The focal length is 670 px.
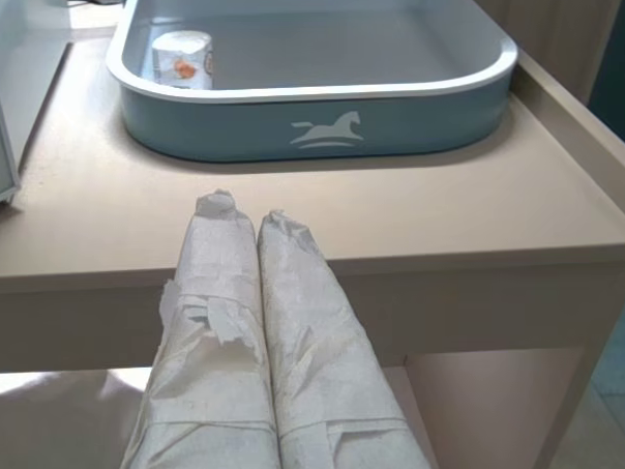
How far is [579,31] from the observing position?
1.157 m

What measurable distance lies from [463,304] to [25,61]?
398mm

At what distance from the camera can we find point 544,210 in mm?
510

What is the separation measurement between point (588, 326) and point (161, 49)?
15.84 inches

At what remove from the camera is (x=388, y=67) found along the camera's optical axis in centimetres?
71.5

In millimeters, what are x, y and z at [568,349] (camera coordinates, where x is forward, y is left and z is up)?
(585, -204, -95)

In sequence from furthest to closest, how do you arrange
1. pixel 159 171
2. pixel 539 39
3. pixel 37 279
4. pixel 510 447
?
pixel 539 39, pixel 510 447, pixel 159 171, pixel 37 279

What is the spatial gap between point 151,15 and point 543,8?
2.117ft

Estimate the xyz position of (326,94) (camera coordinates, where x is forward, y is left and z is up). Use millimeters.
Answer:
(526, -7, 105)

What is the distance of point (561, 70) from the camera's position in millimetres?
1193

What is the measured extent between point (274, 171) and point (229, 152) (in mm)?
39

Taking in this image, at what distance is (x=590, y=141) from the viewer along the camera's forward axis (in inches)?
21.39

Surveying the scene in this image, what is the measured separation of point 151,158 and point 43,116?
130 mm

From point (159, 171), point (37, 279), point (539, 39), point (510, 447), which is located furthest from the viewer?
point (539, 39)

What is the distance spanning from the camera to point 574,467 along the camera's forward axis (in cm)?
140.0

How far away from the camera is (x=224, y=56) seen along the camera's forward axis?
0.721m

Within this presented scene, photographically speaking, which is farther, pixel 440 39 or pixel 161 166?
pixel 440 39

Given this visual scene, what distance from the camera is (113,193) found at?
19.67 inches

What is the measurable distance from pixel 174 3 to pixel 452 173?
41.7 cm

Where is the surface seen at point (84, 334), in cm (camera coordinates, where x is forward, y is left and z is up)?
(45.9, 16.3, -7.1)

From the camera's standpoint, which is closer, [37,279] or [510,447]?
[37,279]

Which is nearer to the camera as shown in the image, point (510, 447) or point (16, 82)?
point (16, 82)

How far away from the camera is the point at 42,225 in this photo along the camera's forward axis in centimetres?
46.3
